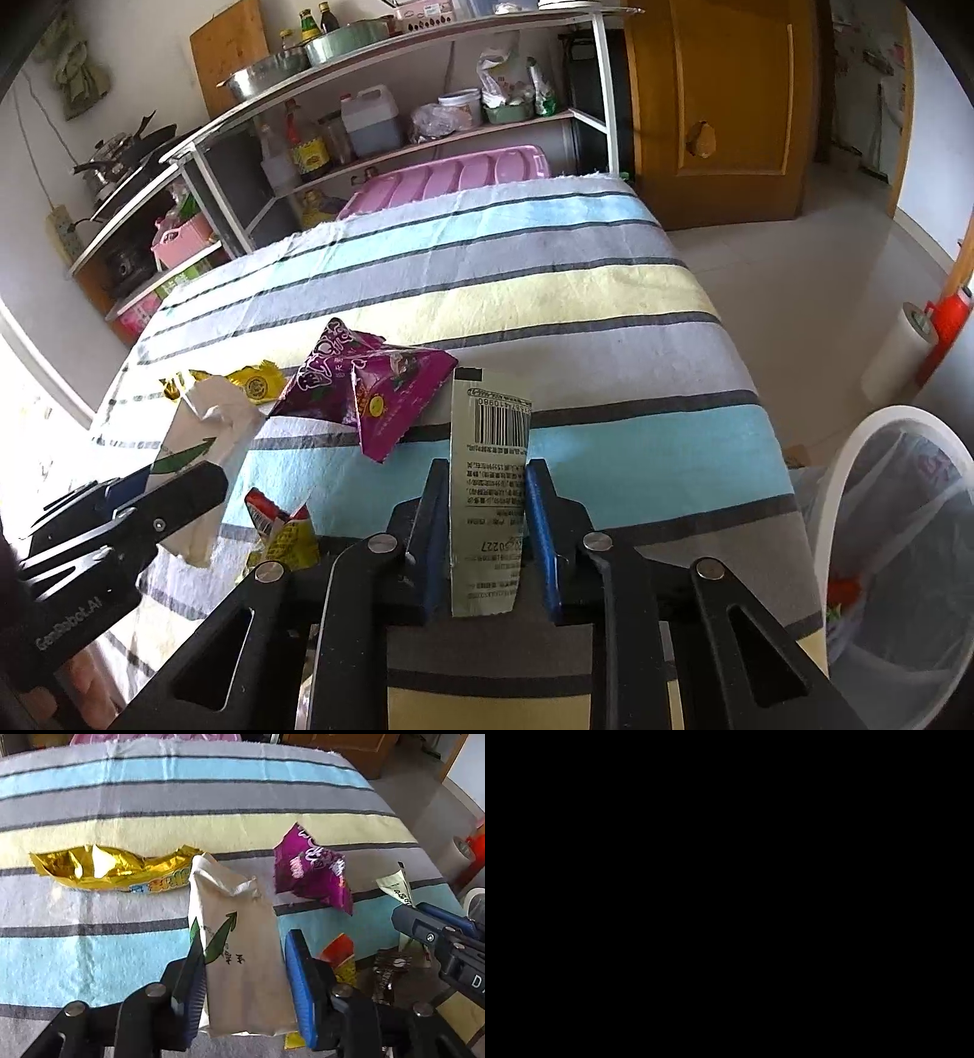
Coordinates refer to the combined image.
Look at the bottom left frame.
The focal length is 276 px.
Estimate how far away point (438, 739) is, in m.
2.677
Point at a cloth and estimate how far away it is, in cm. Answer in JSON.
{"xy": [117, 809], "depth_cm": 21.3}
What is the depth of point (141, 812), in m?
0.217
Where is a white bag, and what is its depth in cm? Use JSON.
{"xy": [240, 953], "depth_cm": 10.8}
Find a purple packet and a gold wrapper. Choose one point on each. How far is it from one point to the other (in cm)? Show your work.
Purple packet: pixel (311, 872), depth: about 16.4 cm
Gold wrapper: pixel (108, 867), depth: about 14.8 cm
Gap in the image plane: about 12.1 cm
Depth gap = 16.4 - 14.8 = 1.6 cm
Straight-line distance = sqrt(gap in the image plane^2 + depth gap^2) = sqrt(12.1^2 + 1.6^2) = 12.2 cm
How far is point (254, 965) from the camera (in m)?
0.106
